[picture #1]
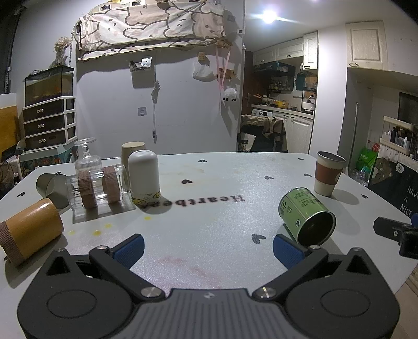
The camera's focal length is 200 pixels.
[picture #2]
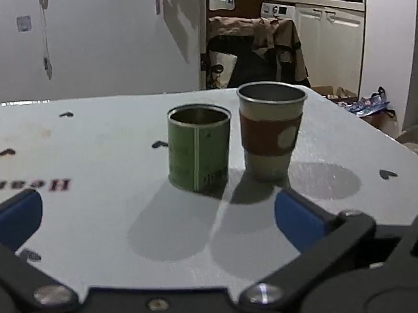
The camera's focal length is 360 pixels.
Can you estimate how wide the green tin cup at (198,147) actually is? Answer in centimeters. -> 6.8
